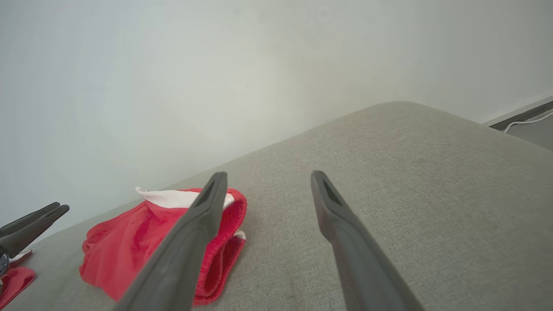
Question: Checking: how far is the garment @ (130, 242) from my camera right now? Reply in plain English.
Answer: Along the camera's viewing axis, the garment @ (130, 242) is 0.240 m out.

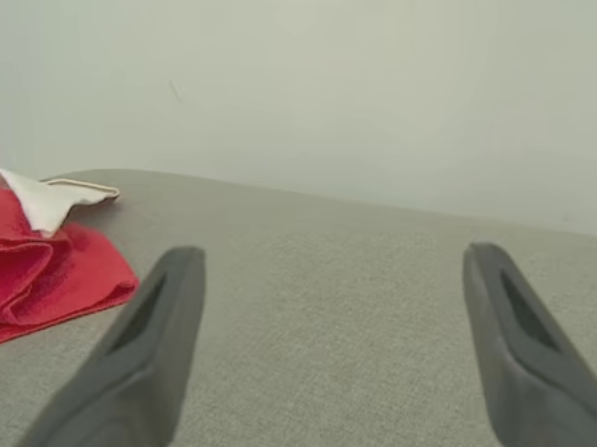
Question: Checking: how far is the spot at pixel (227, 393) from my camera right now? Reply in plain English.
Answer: Along the camera's viewing axis, the spot at pixel (227, 393) is 0.294 m out.

